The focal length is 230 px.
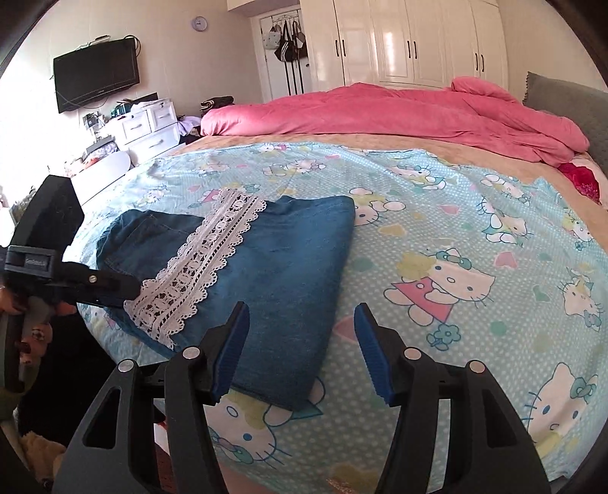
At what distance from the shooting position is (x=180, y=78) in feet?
5.229

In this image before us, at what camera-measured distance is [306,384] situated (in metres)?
0.132

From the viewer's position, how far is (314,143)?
0.557m

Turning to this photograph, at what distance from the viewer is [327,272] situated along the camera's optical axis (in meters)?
0.205

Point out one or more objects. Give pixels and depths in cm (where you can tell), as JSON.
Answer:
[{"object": "pants", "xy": [274, 274], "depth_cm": 21.1}, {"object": "wall TV", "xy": [95, 72]}, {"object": "lace band", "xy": [201, 266]}, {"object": "light blue Hello Kitty sheet", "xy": [456, 236], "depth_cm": 23.4}, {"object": "pink duvet", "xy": [380, 114], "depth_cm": 64.7}, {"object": "grey headboard", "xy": [570, 99]}]

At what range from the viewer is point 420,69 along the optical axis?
1.699m

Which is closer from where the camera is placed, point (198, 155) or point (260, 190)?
point (260, 190)

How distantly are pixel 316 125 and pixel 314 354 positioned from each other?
2.459ft

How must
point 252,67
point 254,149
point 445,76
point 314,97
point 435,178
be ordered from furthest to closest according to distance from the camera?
point 252,67 → point 445,76 → point 314,97 → point 254,149 → point 435,178

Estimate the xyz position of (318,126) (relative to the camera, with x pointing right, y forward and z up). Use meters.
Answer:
(0.056, 0.709, 0.419)

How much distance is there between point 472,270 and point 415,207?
0.452 ft

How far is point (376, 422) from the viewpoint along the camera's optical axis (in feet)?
0.358

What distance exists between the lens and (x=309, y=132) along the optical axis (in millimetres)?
730

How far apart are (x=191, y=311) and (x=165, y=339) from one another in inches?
1.32

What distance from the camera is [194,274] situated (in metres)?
0.209

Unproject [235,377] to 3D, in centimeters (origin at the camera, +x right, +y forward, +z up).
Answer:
(-4.7, 14.2, -8.9)

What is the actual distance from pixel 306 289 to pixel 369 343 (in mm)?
106

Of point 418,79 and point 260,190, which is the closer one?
point 260,190
